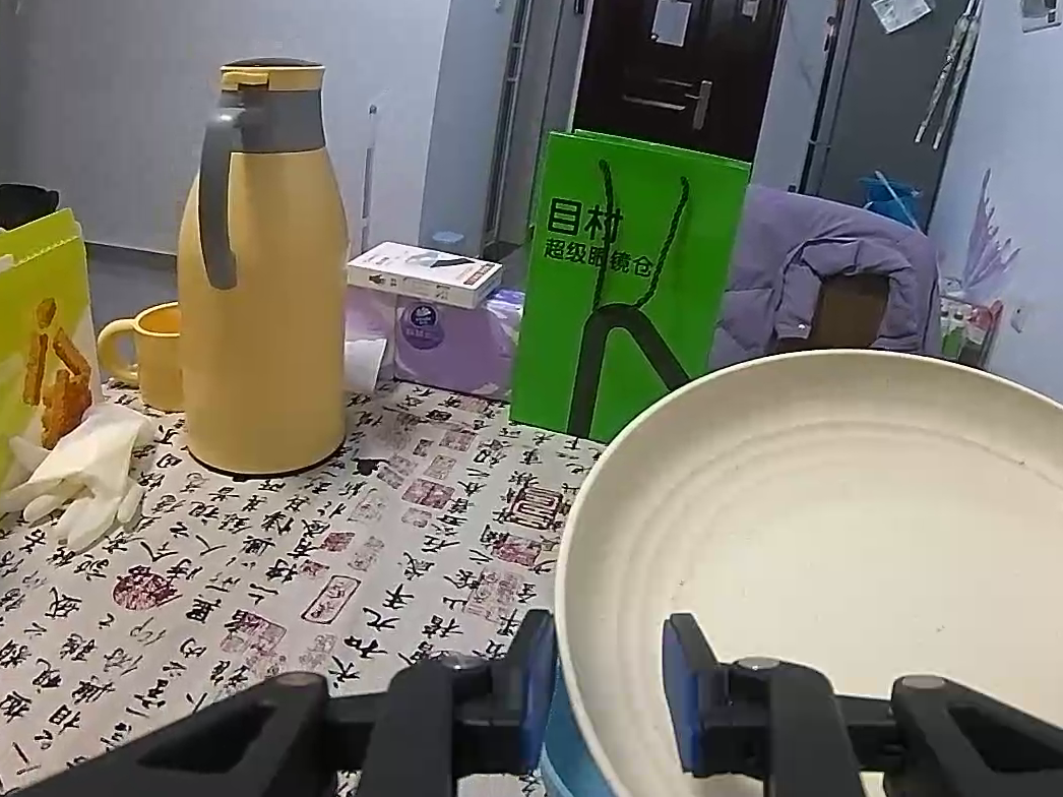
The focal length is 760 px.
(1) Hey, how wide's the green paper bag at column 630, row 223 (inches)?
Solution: 6.8 inches.
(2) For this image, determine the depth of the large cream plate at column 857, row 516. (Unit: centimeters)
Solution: 21.5 centimeters.
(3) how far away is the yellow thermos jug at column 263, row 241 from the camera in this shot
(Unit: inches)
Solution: 19.2 inches.
